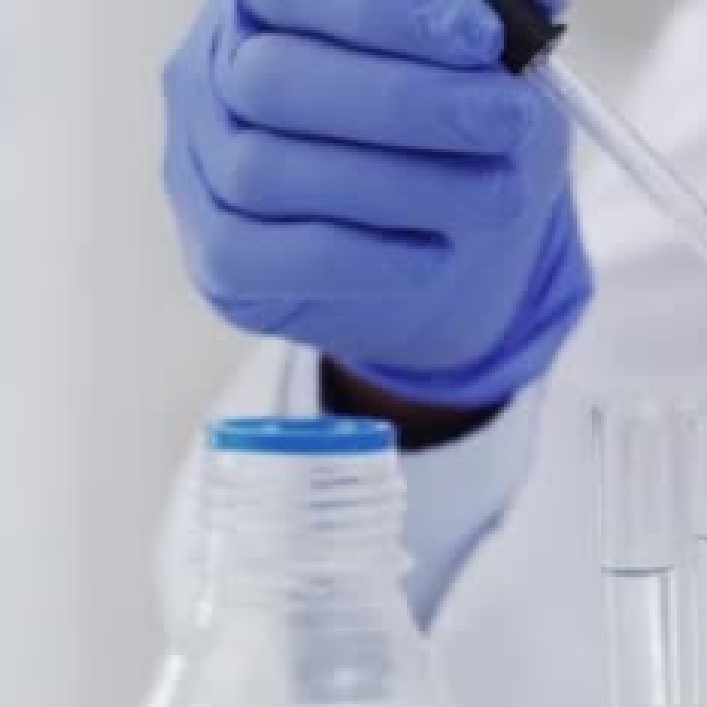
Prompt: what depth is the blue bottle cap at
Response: 87.4 centimetres.

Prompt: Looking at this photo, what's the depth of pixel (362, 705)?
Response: 90.7 centimetres.

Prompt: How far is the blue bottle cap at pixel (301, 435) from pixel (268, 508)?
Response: 1.9 centimetres.

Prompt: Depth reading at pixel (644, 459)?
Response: 91.1 centimetres.

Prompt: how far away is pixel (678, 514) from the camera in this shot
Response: 91.0 centimetres.

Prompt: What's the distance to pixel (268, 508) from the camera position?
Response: 88.3 centimetres.

